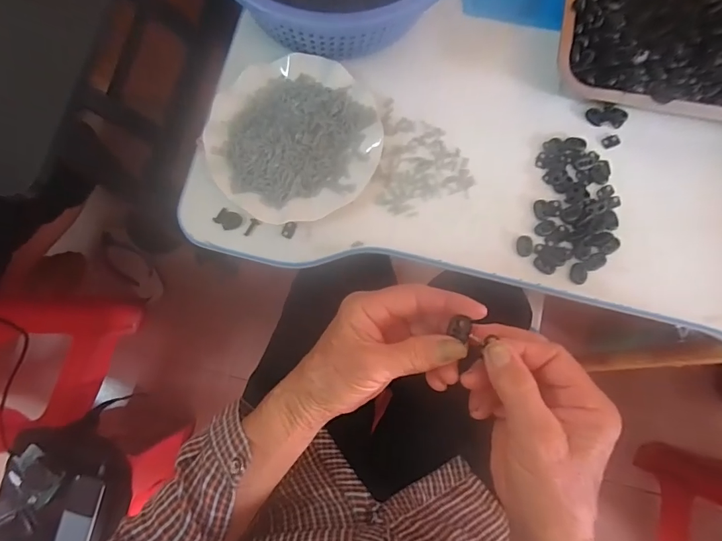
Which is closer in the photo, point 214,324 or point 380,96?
point 380,96

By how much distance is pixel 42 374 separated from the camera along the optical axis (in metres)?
0.917

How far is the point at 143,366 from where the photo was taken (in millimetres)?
1047

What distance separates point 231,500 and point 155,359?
0.863 metres

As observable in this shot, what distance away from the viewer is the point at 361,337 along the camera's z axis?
0.968ft

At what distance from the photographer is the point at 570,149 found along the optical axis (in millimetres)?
482

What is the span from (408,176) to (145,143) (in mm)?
448

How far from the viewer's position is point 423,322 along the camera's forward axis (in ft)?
1.073

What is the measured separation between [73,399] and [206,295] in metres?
0.370

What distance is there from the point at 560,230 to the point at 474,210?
8.9 cm

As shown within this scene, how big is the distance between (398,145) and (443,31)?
0.147 metres

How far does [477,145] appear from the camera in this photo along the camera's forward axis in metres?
0.477

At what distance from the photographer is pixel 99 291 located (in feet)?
3.015

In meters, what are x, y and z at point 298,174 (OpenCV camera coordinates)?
(-0.066, -0.100, 0.433)

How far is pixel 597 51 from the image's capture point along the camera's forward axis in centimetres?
45.3

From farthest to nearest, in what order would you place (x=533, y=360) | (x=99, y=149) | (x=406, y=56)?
(x=99, y=149) → (x=406, y=56) → (x=533, y=360)

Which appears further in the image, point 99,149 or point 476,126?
point 99,149

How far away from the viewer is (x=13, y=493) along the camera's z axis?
616 millimetres

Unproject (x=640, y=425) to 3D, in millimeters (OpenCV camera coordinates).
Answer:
(729, 409, 1204)

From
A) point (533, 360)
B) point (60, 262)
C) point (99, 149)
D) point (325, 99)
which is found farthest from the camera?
point (60, 262)

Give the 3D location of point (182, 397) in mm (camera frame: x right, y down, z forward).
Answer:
(-474, 338, 1068)

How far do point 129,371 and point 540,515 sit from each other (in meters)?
1.052
